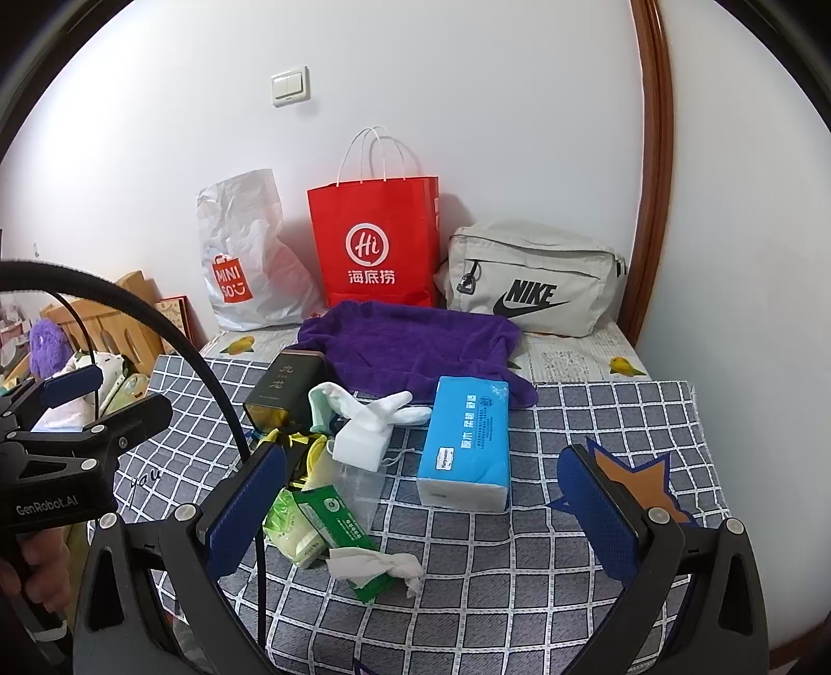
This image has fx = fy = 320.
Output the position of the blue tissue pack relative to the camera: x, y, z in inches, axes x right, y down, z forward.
[1.6, 4.2, 11.3]

